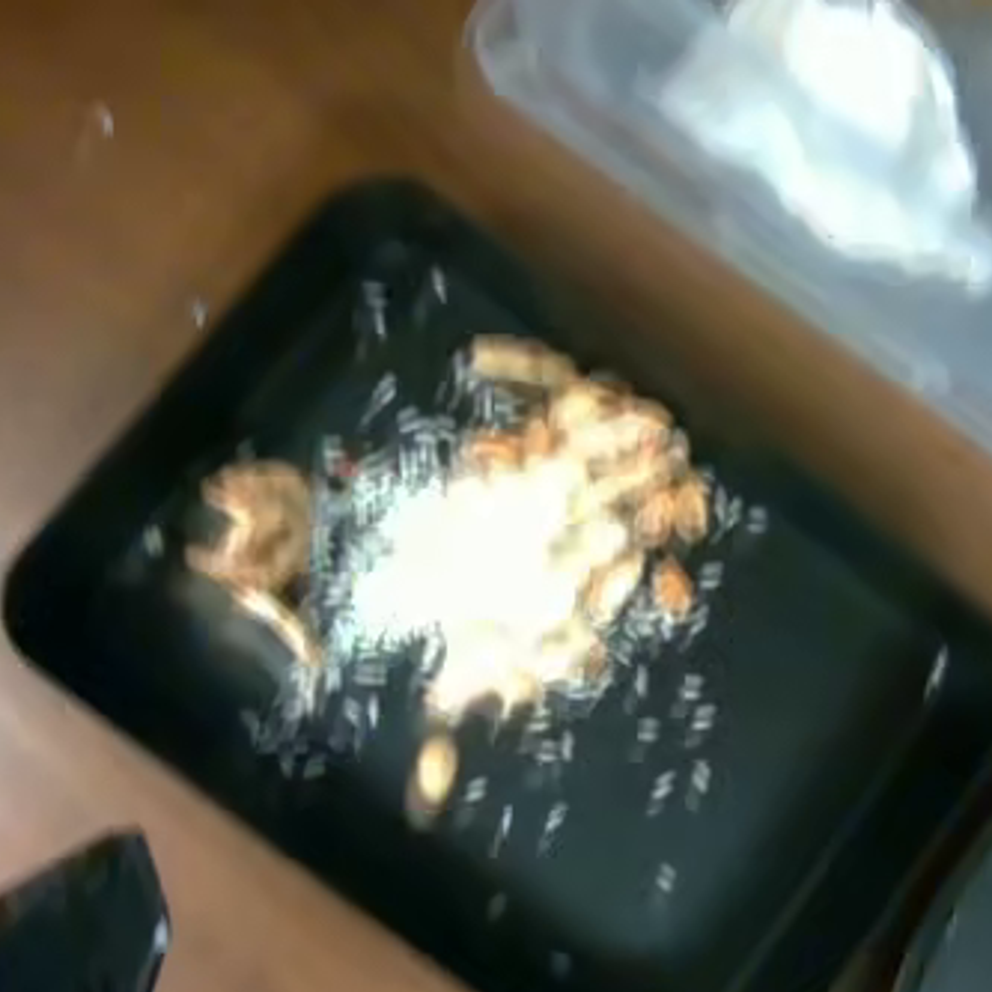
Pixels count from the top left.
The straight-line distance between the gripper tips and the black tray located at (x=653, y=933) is 9.9in.
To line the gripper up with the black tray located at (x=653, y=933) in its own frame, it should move 0.2in to the right and 7.5in down.
